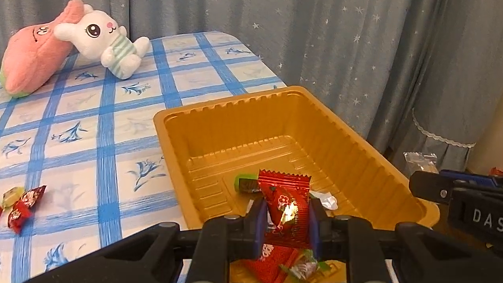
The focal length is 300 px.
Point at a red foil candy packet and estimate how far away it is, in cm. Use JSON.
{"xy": [287, 193], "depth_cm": 14.6}
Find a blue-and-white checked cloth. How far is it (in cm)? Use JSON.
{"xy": [82, 136], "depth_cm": 35.8}
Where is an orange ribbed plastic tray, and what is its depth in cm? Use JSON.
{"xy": [284, 130], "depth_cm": 41.8}
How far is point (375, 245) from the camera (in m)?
0.08
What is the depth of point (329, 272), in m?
0.25
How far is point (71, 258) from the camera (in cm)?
21.7
